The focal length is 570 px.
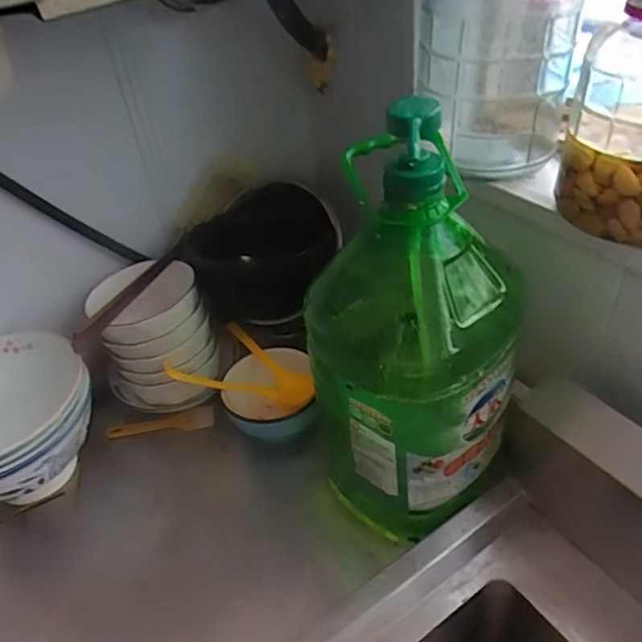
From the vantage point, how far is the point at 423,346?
474 millimetres

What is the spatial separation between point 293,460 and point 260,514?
78mm

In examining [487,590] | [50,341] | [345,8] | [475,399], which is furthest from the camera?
[50,341]

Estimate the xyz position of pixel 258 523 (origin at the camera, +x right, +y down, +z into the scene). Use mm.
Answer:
(-76, 248, 694)

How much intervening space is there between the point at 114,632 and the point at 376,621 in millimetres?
289

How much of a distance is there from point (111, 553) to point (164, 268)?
37.2 cm

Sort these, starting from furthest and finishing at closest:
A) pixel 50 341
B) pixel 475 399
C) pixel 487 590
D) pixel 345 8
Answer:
pixel 50 341, pixel 345 8, pixel 487 590, pixel 475 399

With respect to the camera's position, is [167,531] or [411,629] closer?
[411,629]

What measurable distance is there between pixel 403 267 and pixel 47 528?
566 millimetres

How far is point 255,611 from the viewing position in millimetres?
603

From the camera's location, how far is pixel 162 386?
76.9 centimetres

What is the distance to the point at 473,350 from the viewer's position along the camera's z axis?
1.585 feet

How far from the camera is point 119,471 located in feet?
2.592

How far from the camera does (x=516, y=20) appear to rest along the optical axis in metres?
0.614

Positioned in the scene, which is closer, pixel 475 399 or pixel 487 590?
pixel 475 399

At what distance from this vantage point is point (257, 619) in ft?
1.942

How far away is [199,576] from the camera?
2.162 feet

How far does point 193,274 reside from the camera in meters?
0.771

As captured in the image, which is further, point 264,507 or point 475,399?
point 264,507

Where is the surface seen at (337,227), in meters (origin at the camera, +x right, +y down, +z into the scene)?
(0.024, -0.136, 0.822)

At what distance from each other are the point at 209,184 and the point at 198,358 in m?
0.272

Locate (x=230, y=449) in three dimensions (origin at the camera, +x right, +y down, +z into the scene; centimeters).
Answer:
(-12.5, 17.7, 77.9)

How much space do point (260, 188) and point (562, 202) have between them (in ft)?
1.566
